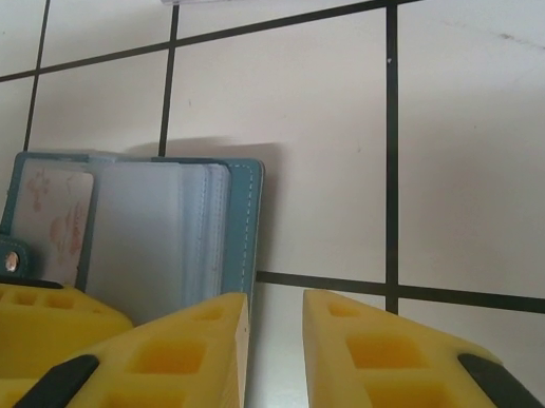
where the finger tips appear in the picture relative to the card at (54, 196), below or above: below
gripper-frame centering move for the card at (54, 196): left 103 mm, down 31 mm
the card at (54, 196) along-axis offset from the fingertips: 100 mm
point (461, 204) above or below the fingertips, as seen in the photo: above
